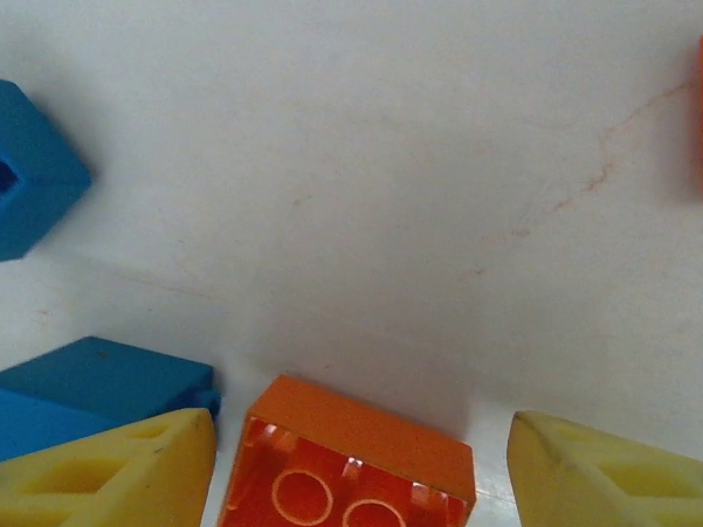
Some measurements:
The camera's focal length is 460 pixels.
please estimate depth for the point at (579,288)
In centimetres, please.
9.7
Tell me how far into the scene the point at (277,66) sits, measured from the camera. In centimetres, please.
10.3
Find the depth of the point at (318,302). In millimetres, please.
110
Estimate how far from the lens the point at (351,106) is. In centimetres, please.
10.1
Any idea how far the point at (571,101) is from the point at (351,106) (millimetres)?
45
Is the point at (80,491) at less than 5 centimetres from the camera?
no
